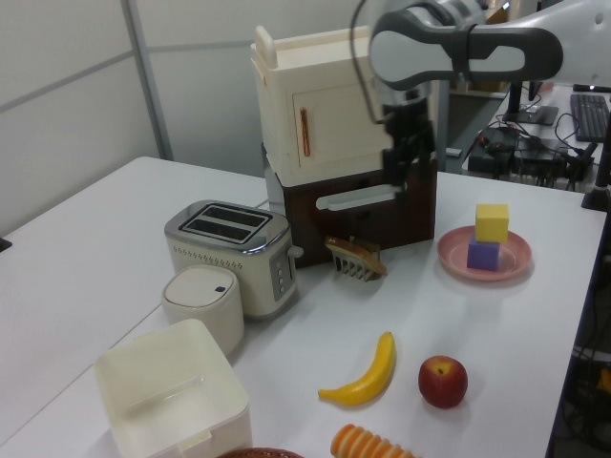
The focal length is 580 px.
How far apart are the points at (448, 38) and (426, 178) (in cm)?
37.3
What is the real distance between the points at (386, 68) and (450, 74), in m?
0.088
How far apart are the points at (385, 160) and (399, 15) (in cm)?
24.8
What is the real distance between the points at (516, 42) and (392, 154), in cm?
30.1
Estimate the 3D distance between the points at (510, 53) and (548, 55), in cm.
4.2
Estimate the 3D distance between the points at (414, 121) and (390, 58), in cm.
18.6
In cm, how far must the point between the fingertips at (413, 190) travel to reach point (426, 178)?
4.4
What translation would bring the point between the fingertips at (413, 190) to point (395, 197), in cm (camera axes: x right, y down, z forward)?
-3.8, 1.4, -4.1
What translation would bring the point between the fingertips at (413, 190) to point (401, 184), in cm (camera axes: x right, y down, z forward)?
-3.1, -0.6, -5.6
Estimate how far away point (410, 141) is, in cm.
95.9
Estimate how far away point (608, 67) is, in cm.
62.8
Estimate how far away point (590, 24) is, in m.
0.624
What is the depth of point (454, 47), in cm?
70.1
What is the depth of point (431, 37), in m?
0.717
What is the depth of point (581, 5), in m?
0.636
